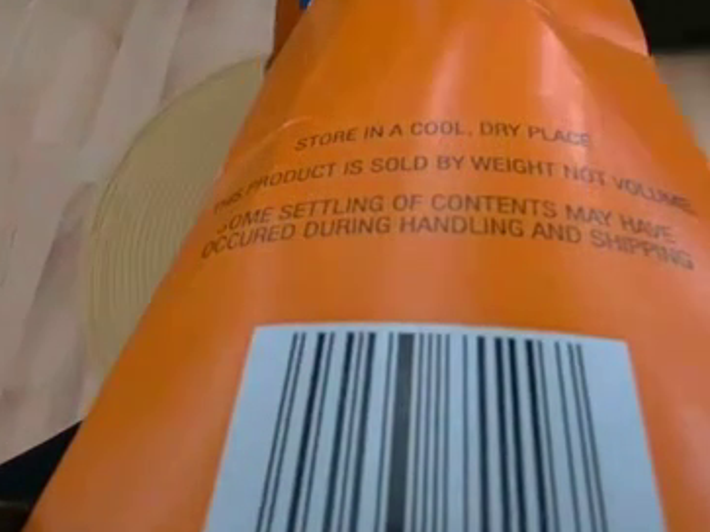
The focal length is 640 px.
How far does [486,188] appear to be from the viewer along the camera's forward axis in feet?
0.23

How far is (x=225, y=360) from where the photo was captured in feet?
0.20

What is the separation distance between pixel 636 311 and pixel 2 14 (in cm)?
62.8

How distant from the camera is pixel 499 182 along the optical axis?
70 mm

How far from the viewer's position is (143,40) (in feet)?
1.74

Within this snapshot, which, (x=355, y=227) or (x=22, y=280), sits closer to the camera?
(x=355, y=227)

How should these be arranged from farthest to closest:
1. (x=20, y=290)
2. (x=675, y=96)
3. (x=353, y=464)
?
1. (x=675, y=96)
2. (x=20, y=290)
3. (x=353, y=464)

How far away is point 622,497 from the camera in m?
0.05

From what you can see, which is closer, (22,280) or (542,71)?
(542,71)

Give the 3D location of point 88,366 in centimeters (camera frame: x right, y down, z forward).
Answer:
(-16.9, 6.4, 40.6)

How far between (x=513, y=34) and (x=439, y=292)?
4.4 centimetres

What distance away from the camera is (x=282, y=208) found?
7.2 cm

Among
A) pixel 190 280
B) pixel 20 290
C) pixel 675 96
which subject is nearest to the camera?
pixel 190 280

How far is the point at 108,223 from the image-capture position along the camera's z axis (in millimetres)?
450

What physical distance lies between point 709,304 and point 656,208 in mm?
12

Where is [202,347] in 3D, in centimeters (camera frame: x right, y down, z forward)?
(-1.5, 0.8, 6.4)

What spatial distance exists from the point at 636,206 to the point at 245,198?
1.80 inches

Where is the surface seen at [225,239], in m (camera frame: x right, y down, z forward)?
(-0.015, -0.003, 0.074)

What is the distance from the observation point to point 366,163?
73mm

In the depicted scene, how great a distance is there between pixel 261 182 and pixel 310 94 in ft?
0.05

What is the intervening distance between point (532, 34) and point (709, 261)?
0.04 meters

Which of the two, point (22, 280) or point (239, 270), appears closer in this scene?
point (239, 270)

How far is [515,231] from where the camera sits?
0.216ft
